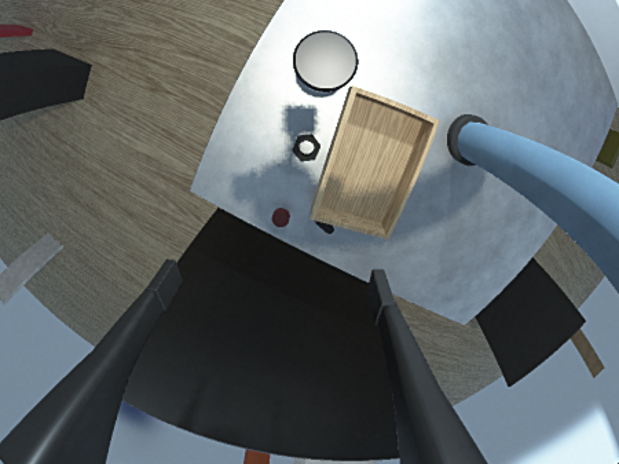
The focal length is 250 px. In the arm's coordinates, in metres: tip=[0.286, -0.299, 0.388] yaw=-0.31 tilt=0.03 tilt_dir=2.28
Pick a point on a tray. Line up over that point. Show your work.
Tray: pixel (372, 163)
Going straight down, the gripper lands at: (303, 143)
Offset right in the image: about 0.113 m
Offset up in the image: about -0.027 m
Image right, in the arm's axes = (cos(yaw), sin(yaw)) = (cos(-0.31), sin(-0.31)) = (0.952, -0.305)
Image up, in the arm's axes = (-sin(yaw), cos(yaw)) = (0.305, 0.952)
Move = offset right * image right + offset up * image up = 0.113 * (0.952, -0.305) + (-0.027) * (0.305, 0.952) = (0.099, -0.060) m
Target = tip + move = (0.286, -0.299) + (0.099, -0.060) = (0.385, -0.359) m
Length of the move = sqrt(0.099^2 + (-0.060)^2) = 0.116 m
Lined up already (within 0.02 m)? 0.116 >= 0.02, so no
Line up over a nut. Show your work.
Nut: pixel (303, 154)
Going straight down, the gripper lands at: (303, 143)
Offset right in the image: about 0.001 m
Offset up in the image: about -0.016 m
Image right, in the arm's axes = (cos(yaw), sin(yaw)) = (cos(-0.31), sin(-0.31)) = (0.952, -0.305)
Image up, in the arm's axes = (-sin(yaw), cos(yaw)) = (0.305, 0.952)
Move = offset right * image right + offset up * image up = 0.001 * (0.952, -0.305) + (-0.016) * (0.305, 0.952) = (-0.004, -0.016) m
Target = tip + move = (0.286, -0.299) + (-0.004, -0.016) = (0.282, -0.315) m
Length of the move = sqrt((-0.004)^2 + (-0.016)^2) = 0.016 m
Lined up already (within 0.02 m)? 0.016 < 0.02, so yes
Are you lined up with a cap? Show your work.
Cap: pixel (281, 218)
Going straight down, the gripper lands at: (303, 143)
Offset right in the image: about -0.037 m
Offset up in the image: about -0.127 m
Image right, in the arm's axes = (cos(yaw), sin(yaw)) = (cos(-0.31), sin(-0.31)) = (0.952, -0.305)
Image up, in the arm's axes = (-sin(yaw), cos(yaw)) = (0.305, 0.952)
Move = offset right * image right + offset up * image up = -0.037 * (0.952, -0.305) + (-0.127) * (0.305, 0.952) = (-0.074, -0.110) m
Target = tip + move = (0.286, -0.299) + (-0.074, -0.110) = (0.212, -0.409) m
Length of the move = sqrt((-0.074)^2 + (-0.110)^2) = 0.133 m
Lined up (within 0.02 m)? 0.133 >= 0.02, so no
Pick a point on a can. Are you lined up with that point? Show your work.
Can: pixel (325, 61)
Going straight down, the gripper lands at: (303, 143)
Offset right in the image: about 0.029 m
Offset up in the image: about 0.117 m
Image right, in the arm's axes = (cos(yaw), sin(yaw)) = (cos(-0.31), sin(-0.31)) = (0.952, -0.305)
Image up, in the arm's axes = (-sin(yaw), cos(yaw)) = (0.305, 0.952)
Move = offset right * image right + offset up * image up = 0.029 * (0.952, -0.305) + 0.117 * (0.305, 0.952) = (0.063, 0.103) m
Target = tip + move = (0.286, -0.299) + (0.063, 0.103) = (0.349, -0.196) m
Length of the move = sqrt(0.063^2 + 0.103^2) = 0.121 m
Lined up (within 0.02 m)? 0.121 >= 0.02, so no
